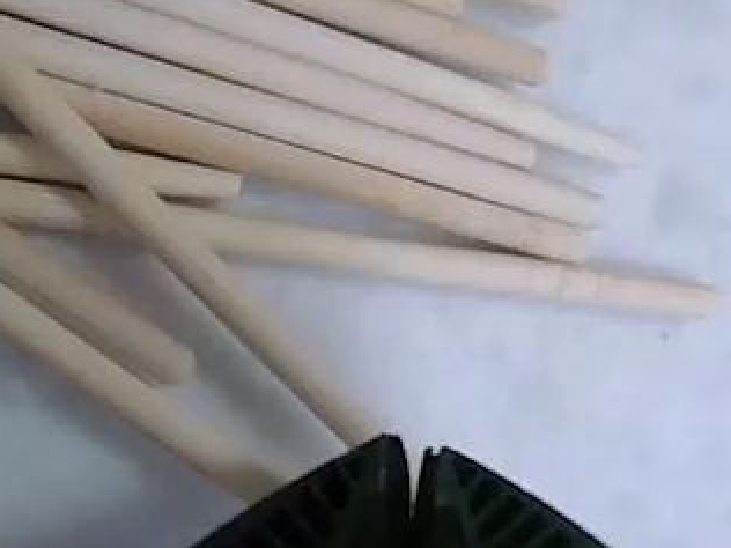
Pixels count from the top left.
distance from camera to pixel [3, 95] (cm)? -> The camera is 13.4 centimeters from pixel [3, 95].
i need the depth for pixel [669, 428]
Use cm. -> Approximately 15.6 centimeters.
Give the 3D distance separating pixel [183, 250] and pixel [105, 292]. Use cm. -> roughly 1.1 centimeters
